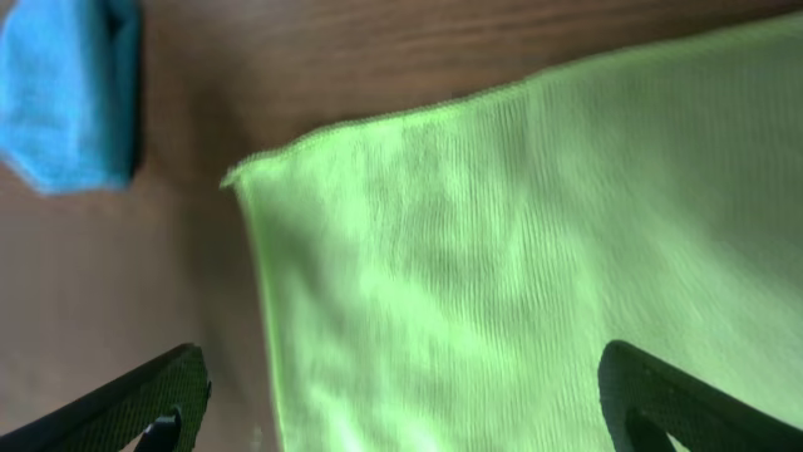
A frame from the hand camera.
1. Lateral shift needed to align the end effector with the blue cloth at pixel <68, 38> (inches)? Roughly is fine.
9 to the left
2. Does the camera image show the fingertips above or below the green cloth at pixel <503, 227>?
below
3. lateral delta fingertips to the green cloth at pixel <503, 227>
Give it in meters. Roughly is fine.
0.04 to the right
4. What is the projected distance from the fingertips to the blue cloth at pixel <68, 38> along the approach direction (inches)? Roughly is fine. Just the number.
9
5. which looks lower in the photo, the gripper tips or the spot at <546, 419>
the spot at <546, 419>
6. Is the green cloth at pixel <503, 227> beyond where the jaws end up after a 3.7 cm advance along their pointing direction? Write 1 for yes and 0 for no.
1
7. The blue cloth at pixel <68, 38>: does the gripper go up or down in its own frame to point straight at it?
up
